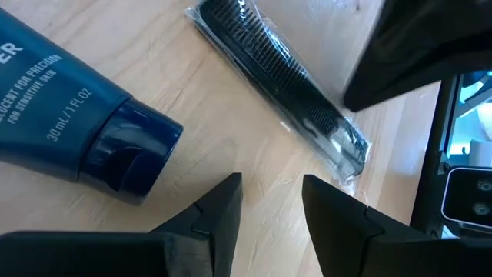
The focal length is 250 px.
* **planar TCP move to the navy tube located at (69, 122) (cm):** left: 5.7 / up: 3.8
